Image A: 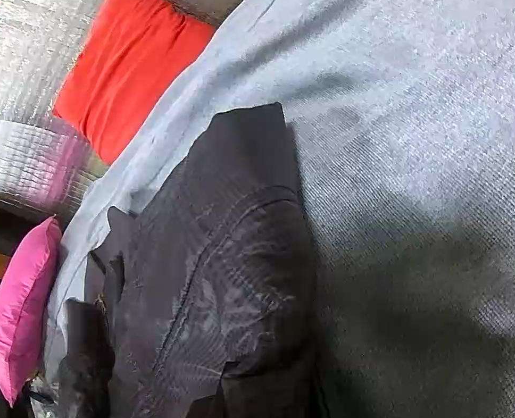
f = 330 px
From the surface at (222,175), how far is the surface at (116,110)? 62.3 cm
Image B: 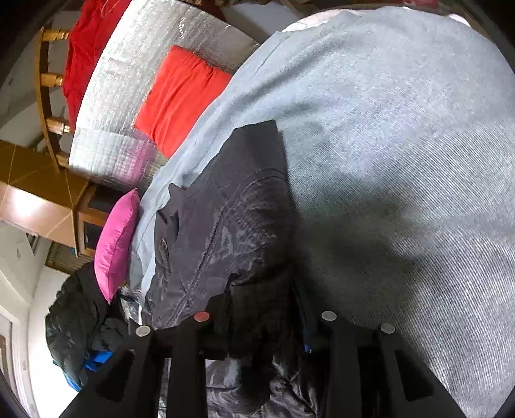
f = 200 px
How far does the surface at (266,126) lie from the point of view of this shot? 15.6 cm
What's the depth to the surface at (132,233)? 58.1 cm
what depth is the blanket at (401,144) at 9.0 cm
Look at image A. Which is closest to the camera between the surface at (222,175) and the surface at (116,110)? the surface at (222,175)
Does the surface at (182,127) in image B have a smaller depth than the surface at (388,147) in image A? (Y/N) N
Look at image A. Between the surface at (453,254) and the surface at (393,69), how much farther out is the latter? 5.1 cm
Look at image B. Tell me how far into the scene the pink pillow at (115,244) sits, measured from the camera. 53.1 cm
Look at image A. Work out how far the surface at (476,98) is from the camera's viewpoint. 10.9 cm
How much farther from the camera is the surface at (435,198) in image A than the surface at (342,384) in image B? 7.0 cm
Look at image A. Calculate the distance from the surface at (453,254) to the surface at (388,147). 5.9 cm
